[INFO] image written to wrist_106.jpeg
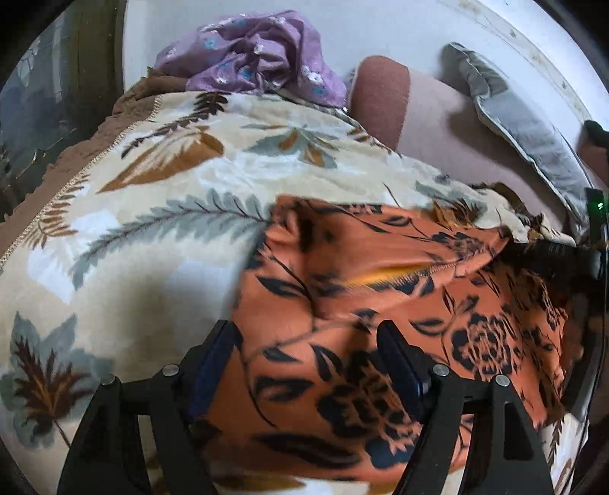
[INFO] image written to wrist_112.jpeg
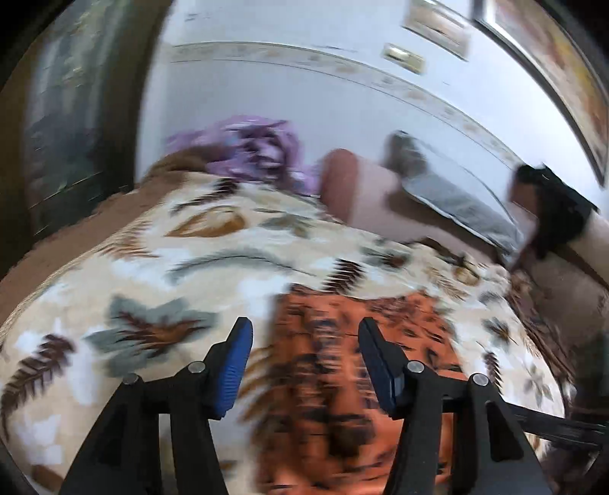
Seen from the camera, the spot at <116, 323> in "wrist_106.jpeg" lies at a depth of 11.6 cm.
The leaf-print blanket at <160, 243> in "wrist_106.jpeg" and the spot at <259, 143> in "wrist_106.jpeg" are 19.3 cm apart.
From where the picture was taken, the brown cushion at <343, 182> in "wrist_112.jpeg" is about 67.4 cm away.
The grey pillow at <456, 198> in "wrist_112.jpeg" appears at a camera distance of 59.1 cm.
